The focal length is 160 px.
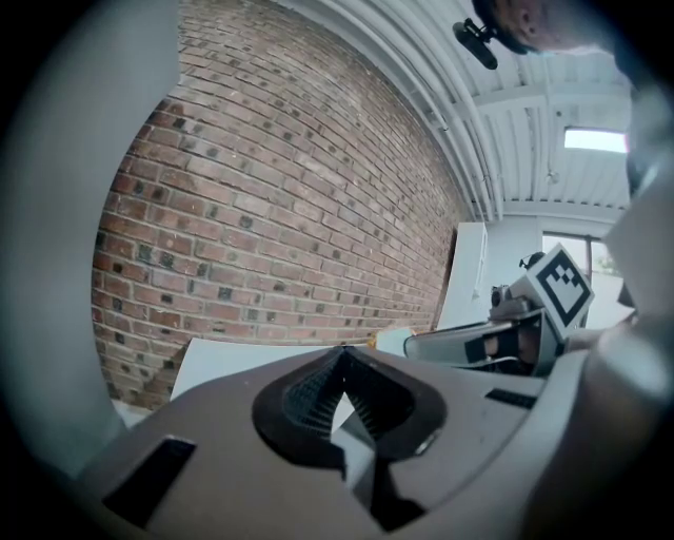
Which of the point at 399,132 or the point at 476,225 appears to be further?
the point at 476,225

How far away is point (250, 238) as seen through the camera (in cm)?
46.5

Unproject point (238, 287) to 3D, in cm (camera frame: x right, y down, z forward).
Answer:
(-32.3, 5.8, 46.2)

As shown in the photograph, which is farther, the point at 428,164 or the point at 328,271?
the point at 428,164

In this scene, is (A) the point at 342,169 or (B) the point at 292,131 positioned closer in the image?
(B) the point at 292,131

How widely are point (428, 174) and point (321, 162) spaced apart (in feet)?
3.195

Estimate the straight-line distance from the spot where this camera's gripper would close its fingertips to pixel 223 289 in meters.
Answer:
0.493

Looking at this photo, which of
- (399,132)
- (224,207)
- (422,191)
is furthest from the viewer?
(422,191)

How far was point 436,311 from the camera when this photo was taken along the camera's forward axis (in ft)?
4.724

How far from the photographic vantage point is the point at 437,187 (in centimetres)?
116.5

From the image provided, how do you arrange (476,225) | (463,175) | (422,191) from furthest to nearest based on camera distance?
(463,175) → (476,225) → (422,191)

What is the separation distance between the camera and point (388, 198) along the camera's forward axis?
80.8 centimetres

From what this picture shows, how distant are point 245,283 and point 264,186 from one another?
1.069 ft

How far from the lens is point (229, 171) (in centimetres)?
39.0

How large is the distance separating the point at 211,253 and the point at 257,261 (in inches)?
5.76

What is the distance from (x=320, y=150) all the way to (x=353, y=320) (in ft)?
2.552

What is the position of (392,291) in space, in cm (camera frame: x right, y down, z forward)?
(32.2, 13.4, 92.9)

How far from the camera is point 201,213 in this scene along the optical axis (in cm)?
37.0

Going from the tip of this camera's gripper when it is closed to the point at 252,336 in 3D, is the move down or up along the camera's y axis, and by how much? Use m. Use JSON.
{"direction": "down", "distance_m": 0.188}

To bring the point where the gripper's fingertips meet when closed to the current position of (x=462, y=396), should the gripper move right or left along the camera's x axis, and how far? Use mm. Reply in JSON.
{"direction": "right", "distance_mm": 39}

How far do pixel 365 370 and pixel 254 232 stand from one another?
0.516 meters

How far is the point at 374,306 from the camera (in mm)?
849

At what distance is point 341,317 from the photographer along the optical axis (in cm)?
72.7

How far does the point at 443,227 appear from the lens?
1.305 m

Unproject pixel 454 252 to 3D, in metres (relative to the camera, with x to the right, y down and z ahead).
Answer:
(1.297, -0.189, 1.557)

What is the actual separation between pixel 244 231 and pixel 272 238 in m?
0.092

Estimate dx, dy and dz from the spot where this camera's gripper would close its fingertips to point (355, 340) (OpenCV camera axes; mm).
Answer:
(80, 322, 691)
